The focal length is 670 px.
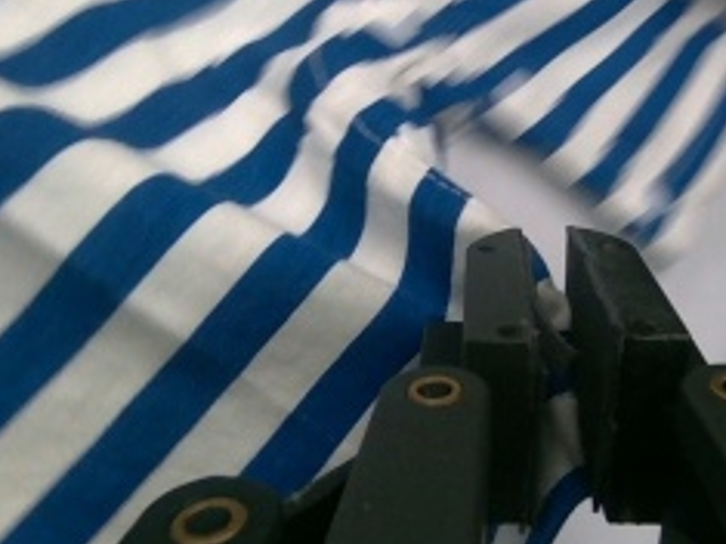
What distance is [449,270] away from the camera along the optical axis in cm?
13.3

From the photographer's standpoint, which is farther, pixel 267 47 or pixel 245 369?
pixel 267 47

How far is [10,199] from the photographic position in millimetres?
106

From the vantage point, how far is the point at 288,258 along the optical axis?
0.377ft

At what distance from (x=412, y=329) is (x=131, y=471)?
0.162 feet

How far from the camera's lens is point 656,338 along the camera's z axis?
0.07m

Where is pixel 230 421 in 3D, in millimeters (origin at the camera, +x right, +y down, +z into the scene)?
(-20, 23, 107)

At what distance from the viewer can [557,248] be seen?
0.538 ft

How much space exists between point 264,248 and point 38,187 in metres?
0.03

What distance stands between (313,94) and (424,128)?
1.05 inches

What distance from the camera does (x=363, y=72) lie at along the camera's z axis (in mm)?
162

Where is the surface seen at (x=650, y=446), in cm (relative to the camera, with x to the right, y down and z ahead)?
(3.4, 2.1, 7.4)

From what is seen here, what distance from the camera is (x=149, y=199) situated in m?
0.11

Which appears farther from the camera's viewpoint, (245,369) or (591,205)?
(591,205)

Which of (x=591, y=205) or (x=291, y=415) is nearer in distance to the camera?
(x=291, y=415)

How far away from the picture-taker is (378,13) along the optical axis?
0.558 ft
